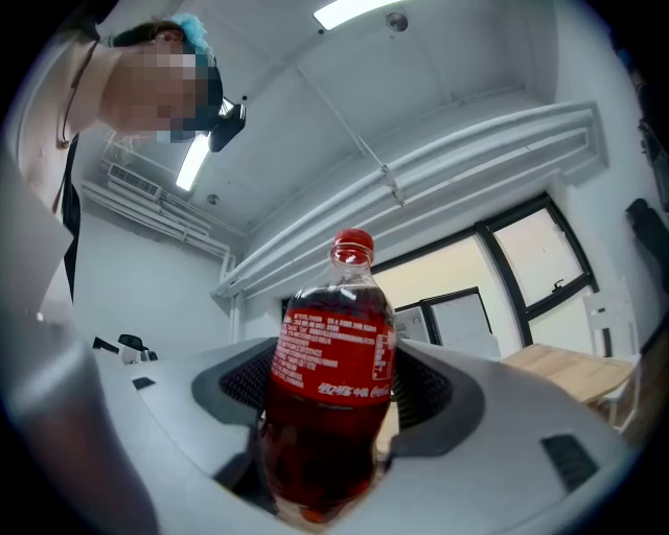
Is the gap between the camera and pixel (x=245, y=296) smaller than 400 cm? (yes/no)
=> Yes.
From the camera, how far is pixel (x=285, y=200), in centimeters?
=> 244.0 cm.
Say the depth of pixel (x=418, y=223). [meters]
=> 1.239 m.
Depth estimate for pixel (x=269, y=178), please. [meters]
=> 2.064 m.
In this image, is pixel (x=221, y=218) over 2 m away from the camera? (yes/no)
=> Yes.
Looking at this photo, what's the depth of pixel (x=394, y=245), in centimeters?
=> 131.1 cm.
